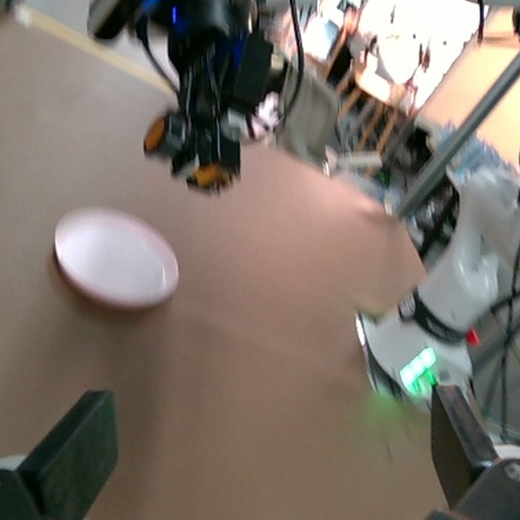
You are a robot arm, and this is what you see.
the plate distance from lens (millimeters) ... 815
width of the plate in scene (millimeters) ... 181
